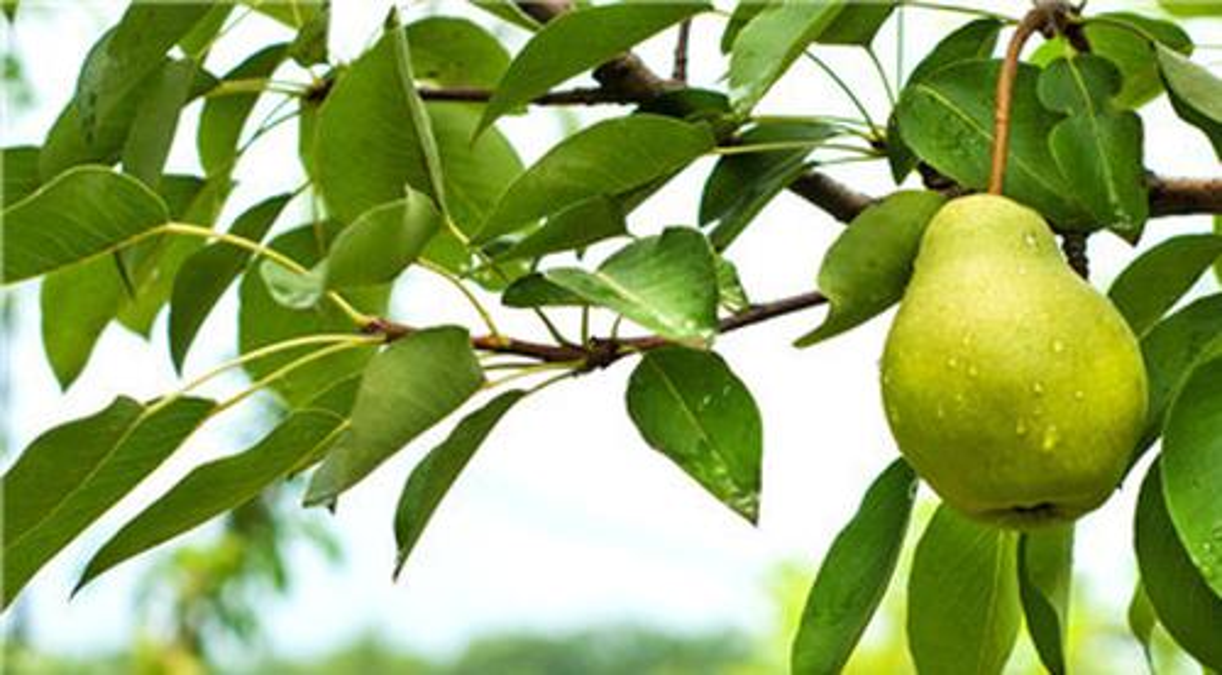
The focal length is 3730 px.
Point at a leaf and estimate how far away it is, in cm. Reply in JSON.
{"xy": [216, 490], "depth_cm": 102.4}
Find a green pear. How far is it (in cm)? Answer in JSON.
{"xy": [1010, 370], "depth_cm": 89.8}
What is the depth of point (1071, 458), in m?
0.900
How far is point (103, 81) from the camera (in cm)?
107.6
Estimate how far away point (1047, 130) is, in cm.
99.9
